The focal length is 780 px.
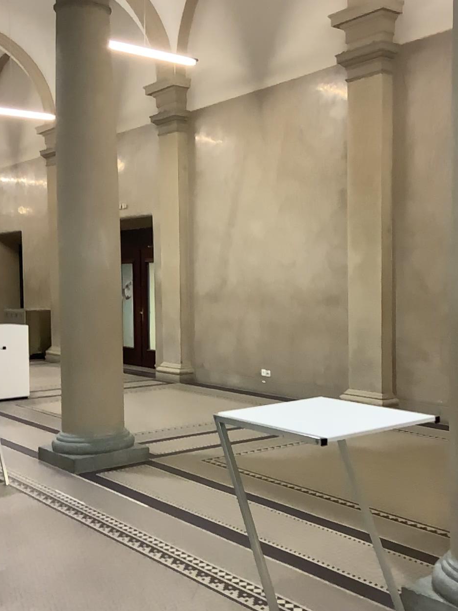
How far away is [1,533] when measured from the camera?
4.89m

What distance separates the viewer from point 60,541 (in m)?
4.77

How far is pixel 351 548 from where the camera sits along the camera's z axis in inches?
179

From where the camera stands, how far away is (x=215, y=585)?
4.08 metres

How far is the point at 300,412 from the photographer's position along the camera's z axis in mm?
2951

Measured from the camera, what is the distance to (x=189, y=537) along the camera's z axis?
189 inches

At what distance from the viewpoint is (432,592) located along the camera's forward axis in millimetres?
3572

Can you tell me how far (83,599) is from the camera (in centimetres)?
393

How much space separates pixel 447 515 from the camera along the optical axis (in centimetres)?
371
